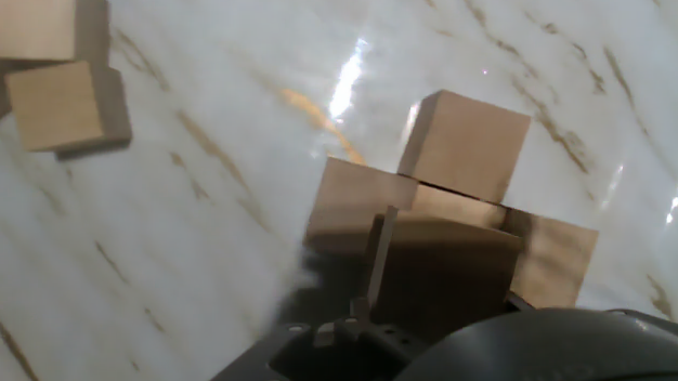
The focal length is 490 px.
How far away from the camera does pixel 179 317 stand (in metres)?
0.36

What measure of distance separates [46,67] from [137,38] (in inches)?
2.61

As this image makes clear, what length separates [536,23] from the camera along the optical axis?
352 mm

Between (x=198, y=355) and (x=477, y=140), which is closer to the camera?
(x=477, y=140)

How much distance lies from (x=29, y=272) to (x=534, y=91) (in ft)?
1.27

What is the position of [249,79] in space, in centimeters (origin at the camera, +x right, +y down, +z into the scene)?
(-6.4, -7.9, 35.1)

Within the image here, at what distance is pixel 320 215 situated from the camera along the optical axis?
11.70 inches

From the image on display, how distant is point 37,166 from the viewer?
35.2cm

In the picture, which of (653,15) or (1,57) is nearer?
(1,57)

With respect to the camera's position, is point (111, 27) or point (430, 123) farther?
point (111, 27)

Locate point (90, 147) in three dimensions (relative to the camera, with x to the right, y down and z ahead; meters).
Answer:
(-0.176, -0.030, 0.352)

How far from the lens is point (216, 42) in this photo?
34.9 centimetres

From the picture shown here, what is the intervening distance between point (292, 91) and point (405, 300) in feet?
0.68

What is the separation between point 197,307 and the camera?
361mm

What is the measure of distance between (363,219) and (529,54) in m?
0.18

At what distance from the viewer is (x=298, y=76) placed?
1.153 feet

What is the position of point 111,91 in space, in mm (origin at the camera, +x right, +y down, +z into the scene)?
(-150, -65, 328)

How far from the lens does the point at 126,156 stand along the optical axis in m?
0.35

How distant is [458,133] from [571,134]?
117 mm

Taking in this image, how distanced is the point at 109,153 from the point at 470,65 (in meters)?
0.27

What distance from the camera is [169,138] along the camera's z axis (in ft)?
1.16
